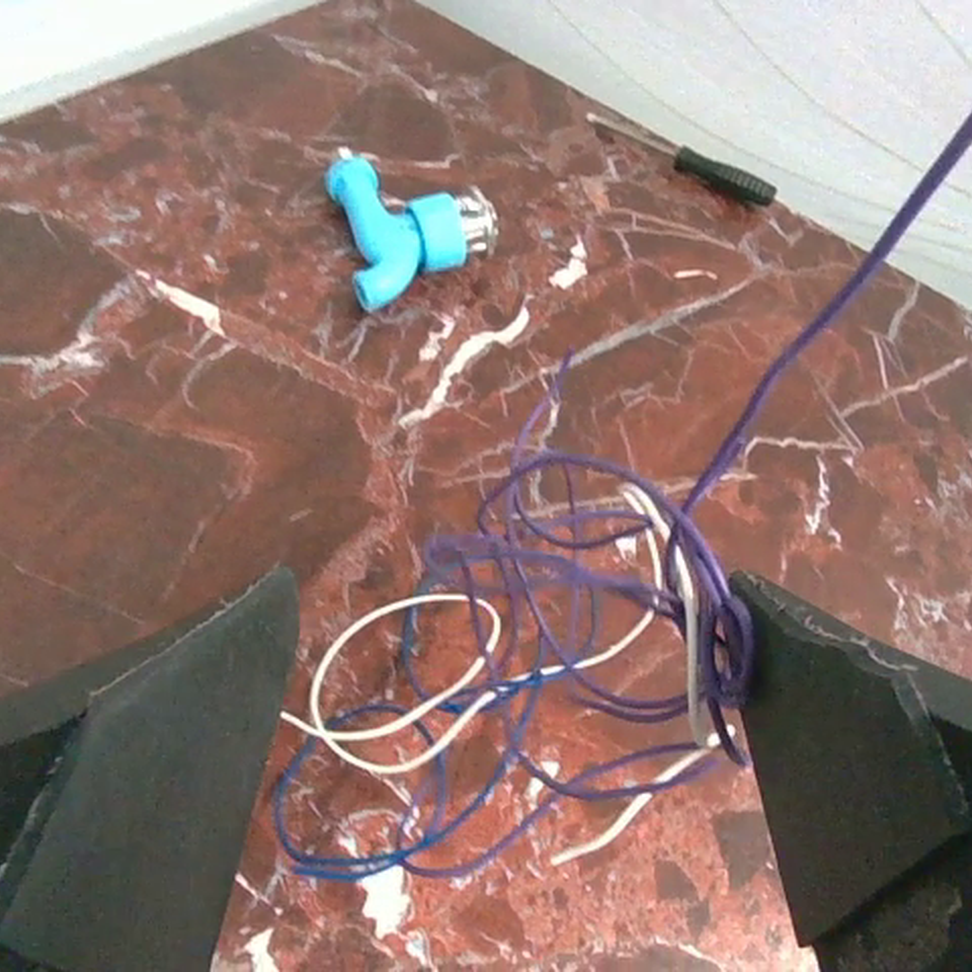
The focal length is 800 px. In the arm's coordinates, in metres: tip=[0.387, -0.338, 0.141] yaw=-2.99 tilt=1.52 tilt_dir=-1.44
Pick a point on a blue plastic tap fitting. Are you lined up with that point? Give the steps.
Blue plastic tap fitting: at (440, 227)
Where the gripper would land, going straight down: (376, 795)
Gap right in the image ≈ 0.000 m
Gap up in the image ≈ 0.268 m
Image right, in the arm's axes = (cos(yaw), sin(yaw)) = (cos(-2.99), sin(-2.99)) = (-0.989, -0.151)
Image up, in the arm's axes = (-sin(yaw), cos(yaw)) = (0.151, -0.989)
Move = gap right × image right + gap up × image up = 0.000 × (-0.989, -0.151) + 0.268 × (0.151, -0.989) = (0.040, -0.265) m
Goal = tip + move = (0.387, -0.338) + (0.040, -0.265) = (0.427, -0.603) m
Distance to move = √(0.040² + (-0.265)²) = 0.268 m
Lined up (within 0.02 m)? 0.268 ≥ 0.02, so no
